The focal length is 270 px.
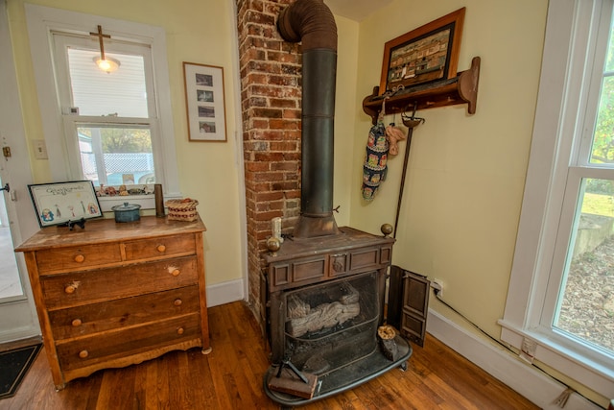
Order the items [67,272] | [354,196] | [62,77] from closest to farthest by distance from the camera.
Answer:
[67,272] < [62,77] < [354,196]

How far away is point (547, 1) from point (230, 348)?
258 centimetres

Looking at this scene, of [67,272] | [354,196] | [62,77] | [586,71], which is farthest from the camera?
[354,196]

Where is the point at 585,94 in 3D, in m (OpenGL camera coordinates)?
(1.24, 0.49, -1.20)

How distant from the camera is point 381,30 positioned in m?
2.14

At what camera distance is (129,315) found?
1.56 m

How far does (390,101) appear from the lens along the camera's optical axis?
6.32 feet

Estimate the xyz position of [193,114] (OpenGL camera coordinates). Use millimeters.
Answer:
(-848, 672, -2016)

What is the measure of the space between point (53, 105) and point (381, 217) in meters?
2.40

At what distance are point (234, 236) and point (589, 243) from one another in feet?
7.28

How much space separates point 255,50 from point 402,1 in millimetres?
1129

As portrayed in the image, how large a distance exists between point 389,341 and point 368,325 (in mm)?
151

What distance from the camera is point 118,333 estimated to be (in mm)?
1553

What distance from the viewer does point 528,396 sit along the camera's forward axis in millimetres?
1443

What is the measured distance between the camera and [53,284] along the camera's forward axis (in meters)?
1.39

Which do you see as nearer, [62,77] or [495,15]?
[495,15]

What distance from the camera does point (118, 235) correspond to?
1.50m

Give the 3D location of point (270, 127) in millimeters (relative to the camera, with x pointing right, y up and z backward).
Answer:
(-250, 526, -1831)

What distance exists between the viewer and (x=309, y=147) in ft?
5.52

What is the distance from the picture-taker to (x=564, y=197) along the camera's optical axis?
1.29m

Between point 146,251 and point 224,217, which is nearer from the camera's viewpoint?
point 146,251

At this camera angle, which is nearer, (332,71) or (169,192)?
(332,71)

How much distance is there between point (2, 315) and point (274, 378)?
6.24 ft
